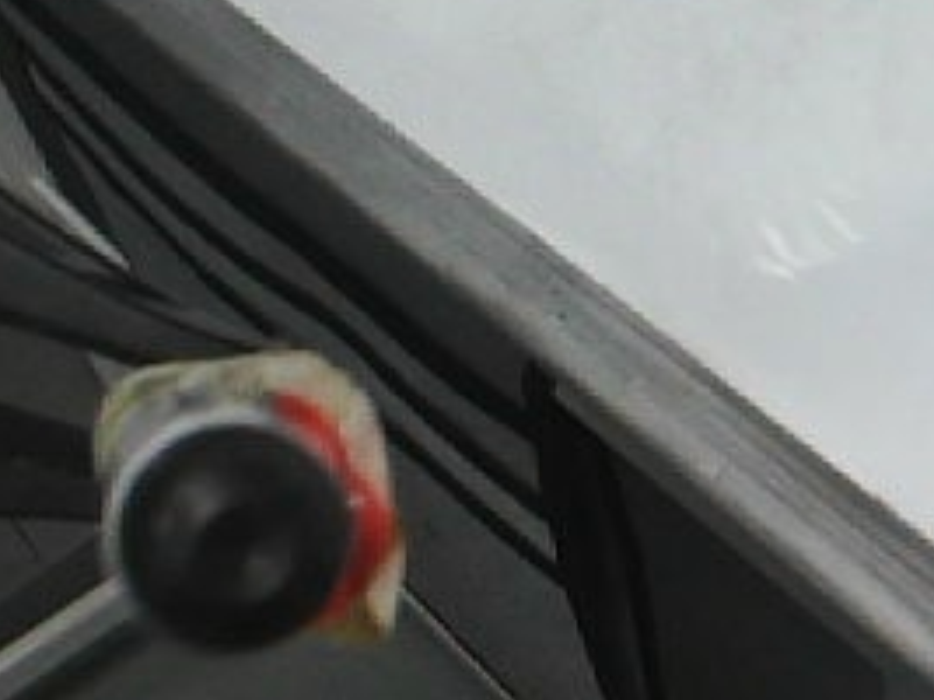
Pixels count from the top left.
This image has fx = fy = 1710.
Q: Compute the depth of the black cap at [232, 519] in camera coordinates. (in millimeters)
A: ~145 mm
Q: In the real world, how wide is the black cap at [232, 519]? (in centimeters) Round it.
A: ~2 cm
